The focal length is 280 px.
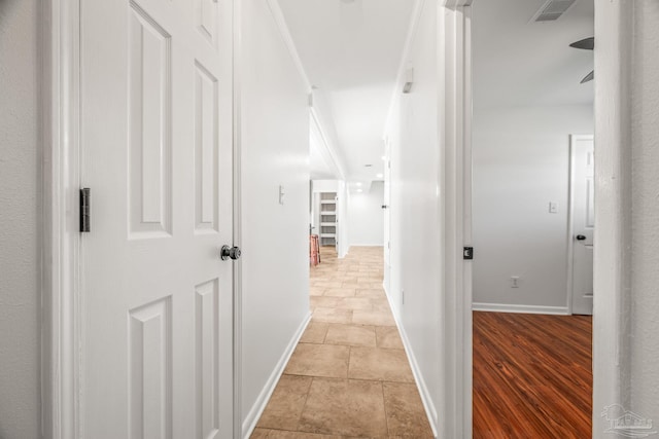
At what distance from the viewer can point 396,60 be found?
237cm

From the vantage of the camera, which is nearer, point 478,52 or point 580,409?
point 580,409

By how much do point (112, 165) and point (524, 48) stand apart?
2809 mm

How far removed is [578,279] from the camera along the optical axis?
316 cm

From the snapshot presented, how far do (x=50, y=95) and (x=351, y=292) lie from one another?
3855 millimetres

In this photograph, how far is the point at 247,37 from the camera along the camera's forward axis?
4.63 feet

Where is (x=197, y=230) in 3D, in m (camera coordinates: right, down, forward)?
(-0.48, 0.04, 1.00)

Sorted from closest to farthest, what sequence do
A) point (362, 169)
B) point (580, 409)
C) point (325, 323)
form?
point (580, 409), point (325, 323), point (362, 169)

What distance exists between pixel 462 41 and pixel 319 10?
1020 millimetres

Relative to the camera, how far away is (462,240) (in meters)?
1.25

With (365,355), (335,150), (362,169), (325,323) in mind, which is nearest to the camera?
(365,355)

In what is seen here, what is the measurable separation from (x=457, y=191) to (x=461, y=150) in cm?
19

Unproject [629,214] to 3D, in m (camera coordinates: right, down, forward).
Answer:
(0.43, -0.01, 0.40)

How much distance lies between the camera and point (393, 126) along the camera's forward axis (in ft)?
10.8

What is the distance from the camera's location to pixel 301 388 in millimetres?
1748

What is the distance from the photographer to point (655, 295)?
37cm

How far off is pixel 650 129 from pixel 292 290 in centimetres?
219

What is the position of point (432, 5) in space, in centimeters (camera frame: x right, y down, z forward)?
(55, -113, 146)

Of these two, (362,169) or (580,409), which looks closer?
(580,409)

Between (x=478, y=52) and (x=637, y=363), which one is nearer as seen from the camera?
(x=637, y=363)

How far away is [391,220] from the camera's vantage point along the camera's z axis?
3.61 metres

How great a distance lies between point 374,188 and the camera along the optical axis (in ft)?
38.7

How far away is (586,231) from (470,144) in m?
3.04
